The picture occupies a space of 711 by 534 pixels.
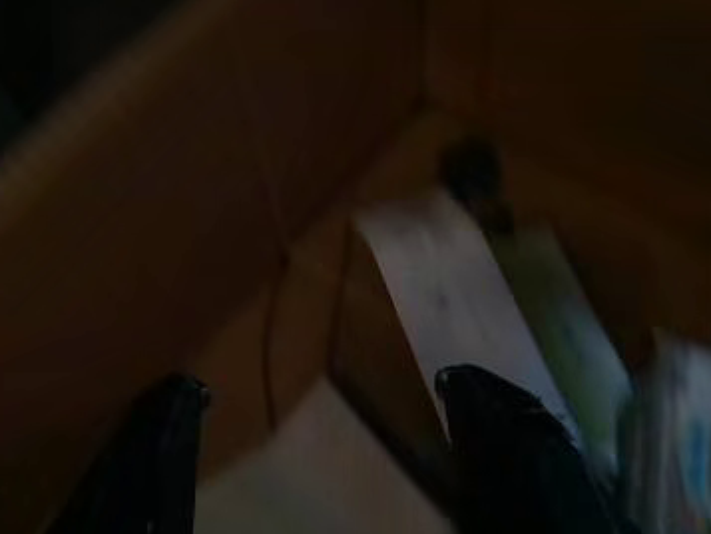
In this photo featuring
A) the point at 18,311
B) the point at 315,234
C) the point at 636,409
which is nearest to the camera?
the point at 18,311

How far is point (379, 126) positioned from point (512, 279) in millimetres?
118

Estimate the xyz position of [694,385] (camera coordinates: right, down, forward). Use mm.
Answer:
(144, 51, 364)

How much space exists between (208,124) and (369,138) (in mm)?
143

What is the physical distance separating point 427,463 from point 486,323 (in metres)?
0.071

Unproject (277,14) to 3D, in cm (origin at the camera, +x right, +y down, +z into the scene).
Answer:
(-3.2, -10.2, 33.2)

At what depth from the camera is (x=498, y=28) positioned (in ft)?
1.400

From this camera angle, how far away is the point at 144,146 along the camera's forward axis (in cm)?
30.2

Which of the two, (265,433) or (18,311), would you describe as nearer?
(18,311)

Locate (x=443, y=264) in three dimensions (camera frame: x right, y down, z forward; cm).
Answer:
(4.2, -0.1, 40.1)

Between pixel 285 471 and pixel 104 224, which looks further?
pixel 285 471

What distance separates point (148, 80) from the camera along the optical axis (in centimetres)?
29.2

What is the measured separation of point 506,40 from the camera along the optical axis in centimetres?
43.0

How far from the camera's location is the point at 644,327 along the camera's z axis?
42.6 cm

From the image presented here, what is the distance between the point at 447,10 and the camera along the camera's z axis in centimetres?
43.1

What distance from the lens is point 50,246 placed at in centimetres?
28.4

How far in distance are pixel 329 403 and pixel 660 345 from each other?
152 mm

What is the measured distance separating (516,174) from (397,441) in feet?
0.567

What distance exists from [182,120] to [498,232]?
0.197 meters

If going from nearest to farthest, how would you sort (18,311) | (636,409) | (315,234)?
1. (18,311)
2. (636,409)
3. (315,234)

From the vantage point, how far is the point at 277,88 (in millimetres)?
355

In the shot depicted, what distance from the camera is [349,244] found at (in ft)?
1.475

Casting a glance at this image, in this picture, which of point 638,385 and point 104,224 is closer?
point 104,224
